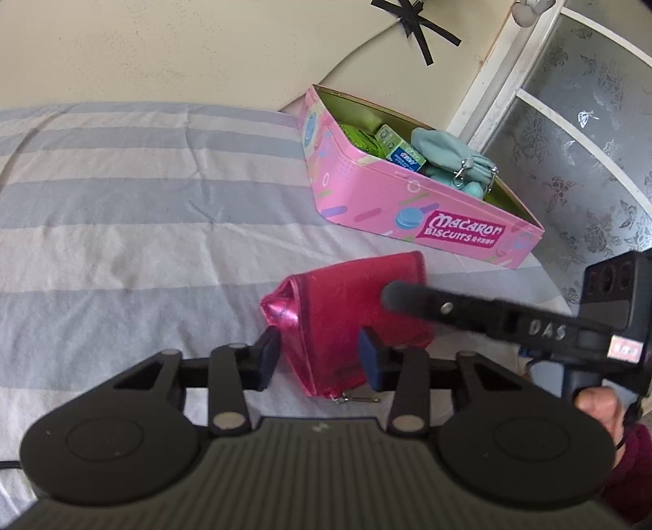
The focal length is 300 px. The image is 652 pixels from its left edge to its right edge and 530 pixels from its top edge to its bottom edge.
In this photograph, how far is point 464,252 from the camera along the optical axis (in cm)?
31.7

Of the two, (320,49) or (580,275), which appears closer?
(320,49)

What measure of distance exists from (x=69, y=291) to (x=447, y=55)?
2.318 feet

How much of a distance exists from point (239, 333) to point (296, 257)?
0.079m

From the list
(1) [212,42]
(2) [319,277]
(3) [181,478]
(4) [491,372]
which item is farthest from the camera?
(1) [212,42]

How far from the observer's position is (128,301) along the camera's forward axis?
150mm

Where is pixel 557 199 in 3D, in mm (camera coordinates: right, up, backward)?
(498, 131, -481)

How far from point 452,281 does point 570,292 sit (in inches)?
17.19

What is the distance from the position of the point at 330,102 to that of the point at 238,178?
0.285 metres

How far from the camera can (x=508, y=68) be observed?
0.494 m

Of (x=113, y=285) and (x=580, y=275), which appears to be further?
(x=580, y=275)

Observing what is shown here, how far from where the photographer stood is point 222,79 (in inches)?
15.55

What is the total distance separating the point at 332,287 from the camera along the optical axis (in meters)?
0.151

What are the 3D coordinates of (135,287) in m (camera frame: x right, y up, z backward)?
(-0.109, -0.014, -0.157)

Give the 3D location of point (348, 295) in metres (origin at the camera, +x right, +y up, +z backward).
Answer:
(0.015, -0.017, -0.154)

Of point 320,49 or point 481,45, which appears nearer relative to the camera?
point 320,49

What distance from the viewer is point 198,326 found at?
15.8cm

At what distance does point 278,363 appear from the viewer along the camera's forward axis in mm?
159

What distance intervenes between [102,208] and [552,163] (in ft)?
2.421

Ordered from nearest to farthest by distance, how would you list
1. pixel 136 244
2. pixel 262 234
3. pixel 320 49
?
1. pixel 136 244
2. pixel 262 234
3. pixel 320 49

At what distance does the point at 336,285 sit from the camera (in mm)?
152

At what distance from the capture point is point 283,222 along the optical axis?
24.8cm

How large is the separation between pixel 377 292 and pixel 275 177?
185 millimetres
